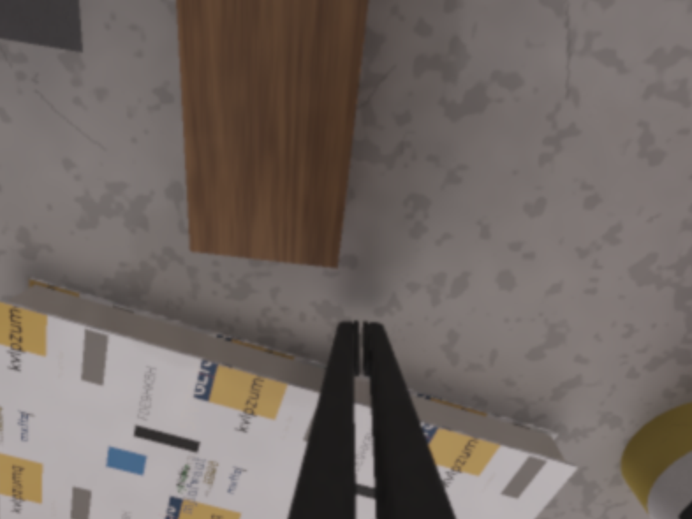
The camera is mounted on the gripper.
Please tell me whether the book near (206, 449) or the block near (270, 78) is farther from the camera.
I'd go with the book.

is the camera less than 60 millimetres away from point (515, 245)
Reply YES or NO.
NO

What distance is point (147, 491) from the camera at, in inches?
It's about 5.5 inches away.

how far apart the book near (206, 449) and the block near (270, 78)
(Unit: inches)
That's roughly 4.8 inches.

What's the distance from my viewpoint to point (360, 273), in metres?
Depth: 0.118 metres.

